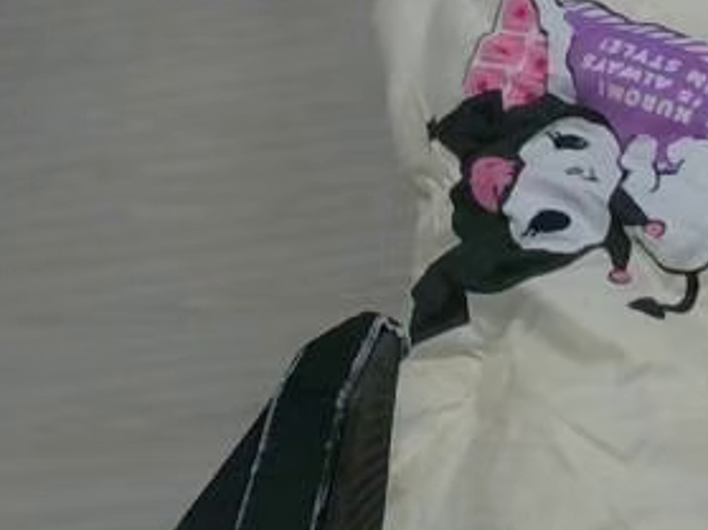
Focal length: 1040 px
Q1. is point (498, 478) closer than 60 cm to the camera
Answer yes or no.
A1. Yes

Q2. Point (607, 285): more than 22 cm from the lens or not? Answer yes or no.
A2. Yes

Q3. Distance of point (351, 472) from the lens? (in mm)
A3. Around 88 mm.

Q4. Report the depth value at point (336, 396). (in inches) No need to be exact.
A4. Roughly 4 in from the viewpoint.

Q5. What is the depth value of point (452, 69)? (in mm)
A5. Depth: 650 mm.

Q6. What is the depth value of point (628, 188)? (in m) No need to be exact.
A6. 0.53 m.

